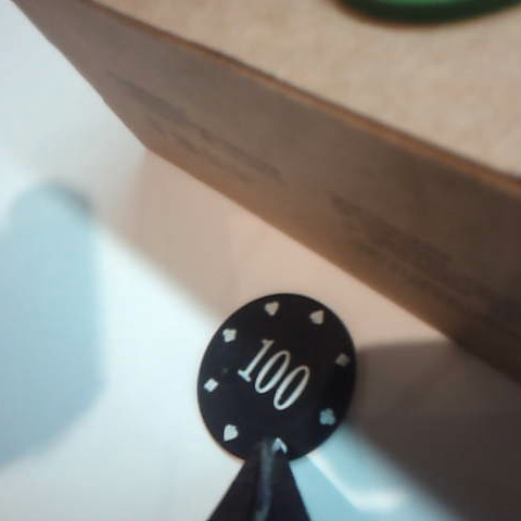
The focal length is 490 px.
- Which half, bottom or top, does the box at 466,163 occupy after the frame is given a three-quarter turn clockwise?
- Top
- Should a person facing the camera turn left to look at the box at 466,163?
- Yes
